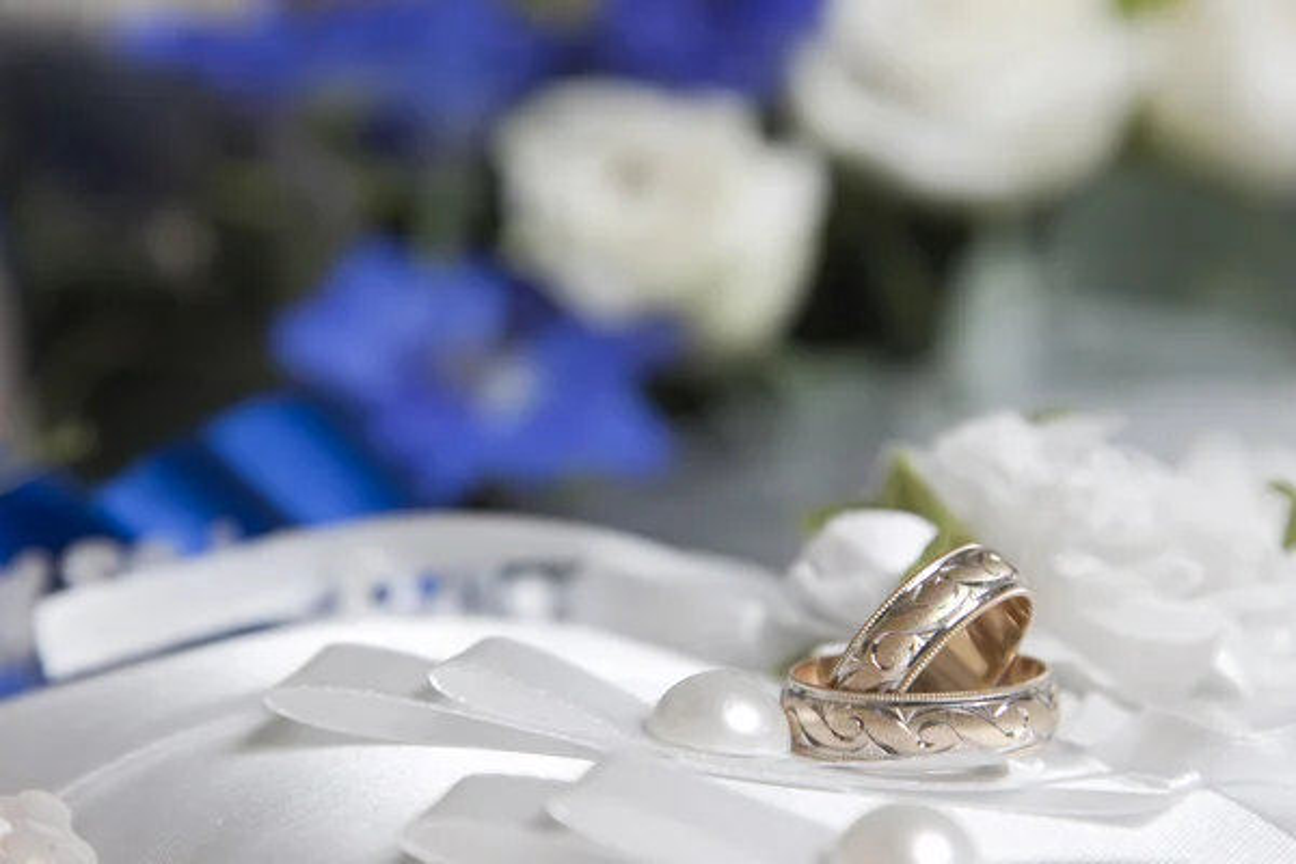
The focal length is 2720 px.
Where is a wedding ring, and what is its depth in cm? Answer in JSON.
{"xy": [919, 716], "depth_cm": 20.7}
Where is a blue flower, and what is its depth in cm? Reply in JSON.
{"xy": [478, 374], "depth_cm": 39.8}
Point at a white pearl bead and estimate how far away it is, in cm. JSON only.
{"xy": [722, 716], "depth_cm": 20.2}
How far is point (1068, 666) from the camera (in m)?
0.227
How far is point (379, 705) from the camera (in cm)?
20.9
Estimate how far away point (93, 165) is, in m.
0.425
